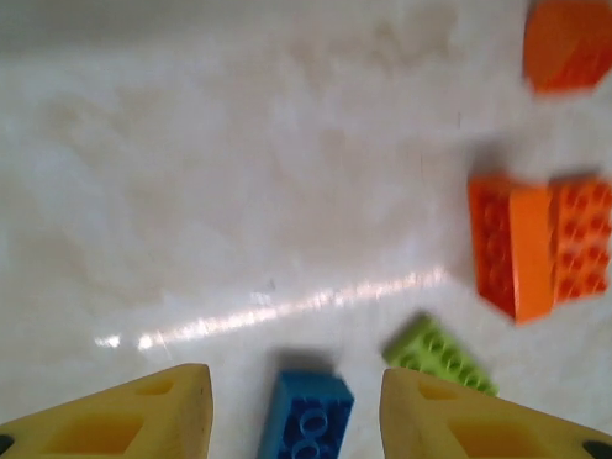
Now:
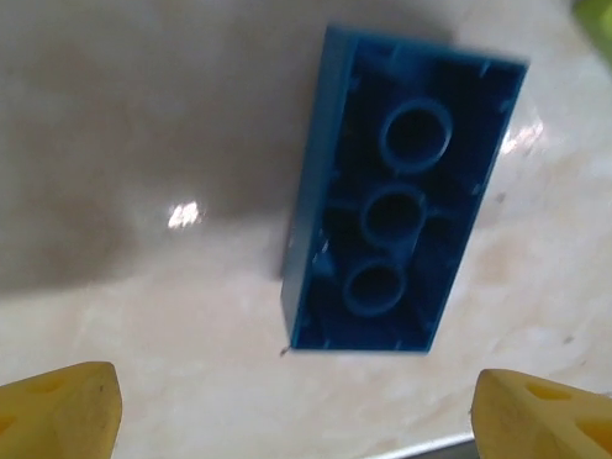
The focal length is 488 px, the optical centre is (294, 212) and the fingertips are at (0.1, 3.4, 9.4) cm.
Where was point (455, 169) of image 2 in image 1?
[331, 433]
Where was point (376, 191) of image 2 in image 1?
[295, 444]
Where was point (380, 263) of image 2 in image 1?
out of view
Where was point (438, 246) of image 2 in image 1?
out of view
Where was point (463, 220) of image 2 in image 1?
[331, 454]
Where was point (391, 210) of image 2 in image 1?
[305, 451]
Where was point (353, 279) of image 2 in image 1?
out of view
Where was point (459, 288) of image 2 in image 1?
out of view
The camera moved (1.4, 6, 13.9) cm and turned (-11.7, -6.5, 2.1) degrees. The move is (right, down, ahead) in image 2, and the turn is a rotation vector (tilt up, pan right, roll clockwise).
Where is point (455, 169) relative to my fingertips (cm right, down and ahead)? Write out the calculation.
Match in image 1: (331, 433)
Lens distortion: small
Corrected for the turn = (331, 433) rotated by (11.7, 6.5, -2.1) degrees = (389, 322)
Parallax in y = 322 - 169 = 153 px
Pixels from centre = 322 - 212 = 110 px
Depth = (focal length * move down - pixels from centre * move ahead) / parallax = (488 * 6 - 110 * 13.9) / 153 = (2928 - 1529) / 153 = 1399 / 153 = 9.1 cm
Right of the camera = (x - centre x) * depth / focal length = (455 - 294) * 9.1 / 488 = 3.0 cm
Down from the camera = (y - centre y) * depth / focal length = (169 - 212) * 9.1 / 488 = -0.8 cm
From the fingertips = (right, down, depth) - fingertips = (3.0, -0.8, 9.1) - (0.1, 3.4, 9.4) = (2.9, -4.2, -0.3) cm
Between the fingers? no
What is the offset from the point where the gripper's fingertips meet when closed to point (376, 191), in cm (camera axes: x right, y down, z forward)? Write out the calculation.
Match in image 1: (295, 444)
Lens distortion: small
Corrected for the turn = (295, 444) rotated by (11.7, 6.5, -2.1) degrees = (355, 331)
Parallax in y = 331 - 191 = 140 px
Pixels from centre = 331 - 212 = 119 px
Depth = (focal length * move down - pixels from centre * move ahead) / parallax = (488 * 6 - 119 * 13.9) / 140 = (2928 - 1654.1) / 140 = 1273.9 / 140 = 9.1 cm
Right of the camera = (x - centre x) * depth / focal length = (376 - 294) * 9.1 / 488 = 1.5 cm
Down from the camera = (y - centre y) * depth / focal length = (191 - 212) * 9.1 / 488 = -0.4 cm
From the fingertips = (right, down, depth) - fingertips = (1.5, -0.4, 9.1) - (0.1, 3.4, 9.4) = (1.4, -3.8, -0.3) cm
Between the fingers? no
